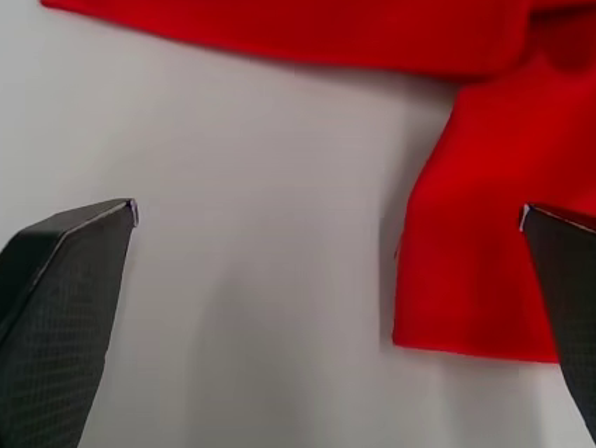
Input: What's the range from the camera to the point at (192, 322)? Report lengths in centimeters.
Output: Estimated at 11.9 cm.
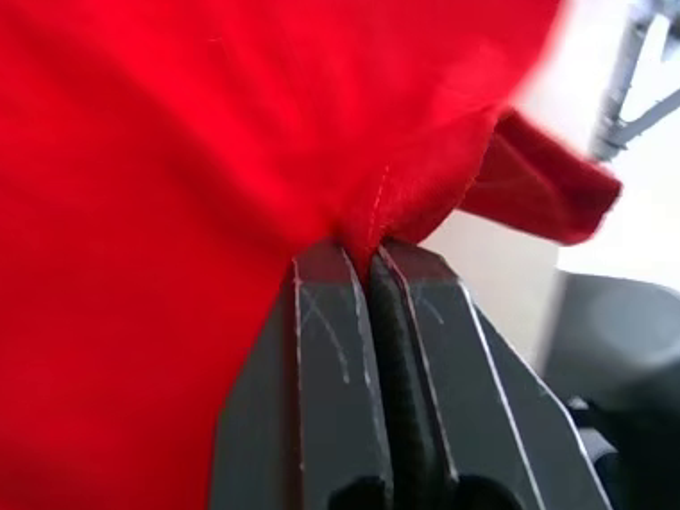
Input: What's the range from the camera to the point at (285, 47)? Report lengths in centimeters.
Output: Estimated at 23.7 cm.
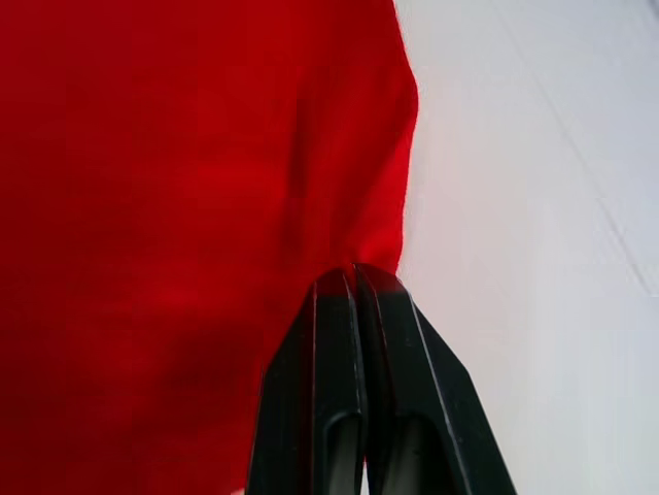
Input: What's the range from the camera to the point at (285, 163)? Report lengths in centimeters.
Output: Estimated at 13.7 cm.
